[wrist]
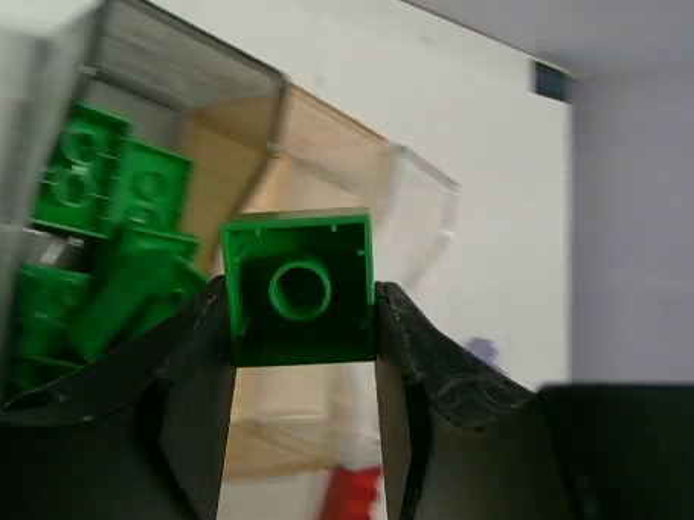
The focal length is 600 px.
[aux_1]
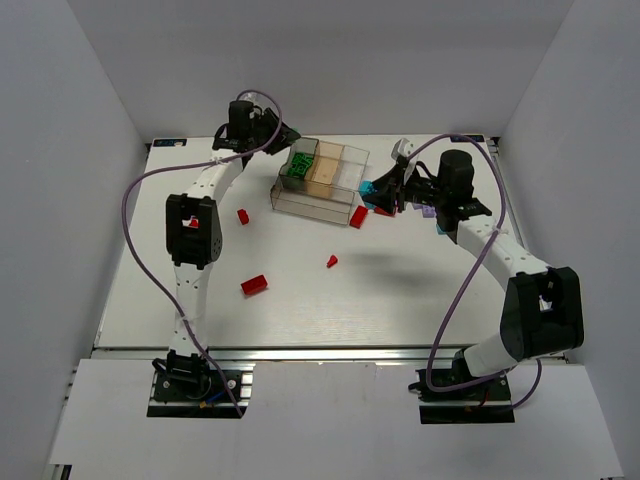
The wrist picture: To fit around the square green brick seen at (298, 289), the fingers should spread 32 millimeters.
